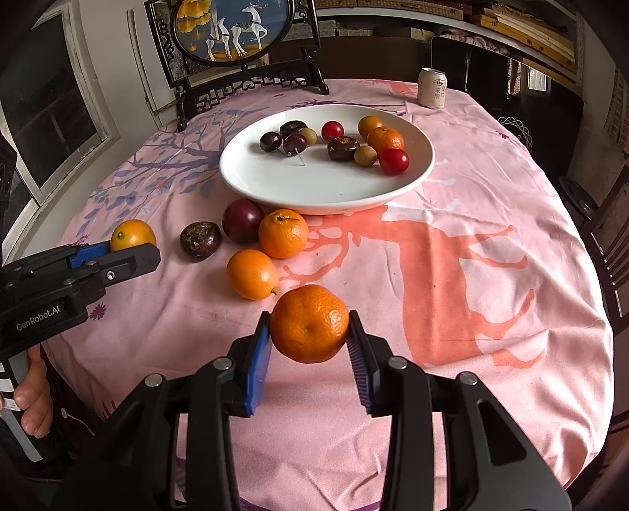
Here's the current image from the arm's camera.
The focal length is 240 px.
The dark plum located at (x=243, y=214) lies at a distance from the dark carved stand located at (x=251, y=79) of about 520 millimetres.
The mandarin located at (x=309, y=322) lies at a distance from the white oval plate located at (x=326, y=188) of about 173 millimetres.
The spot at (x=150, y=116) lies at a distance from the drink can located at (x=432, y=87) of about 1532 millimetres.
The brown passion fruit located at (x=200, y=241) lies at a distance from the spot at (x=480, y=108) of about 662 millimetres.
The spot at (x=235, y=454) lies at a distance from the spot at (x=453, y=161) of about 375 millimetres.
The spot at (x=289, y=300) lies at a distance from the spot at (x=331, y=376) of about 68 millimetres.
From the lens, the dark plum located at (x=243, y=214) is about 198 millimetres away.
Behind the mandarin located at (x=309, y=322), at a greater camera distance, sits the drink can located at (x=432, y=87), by 264 millimetres.
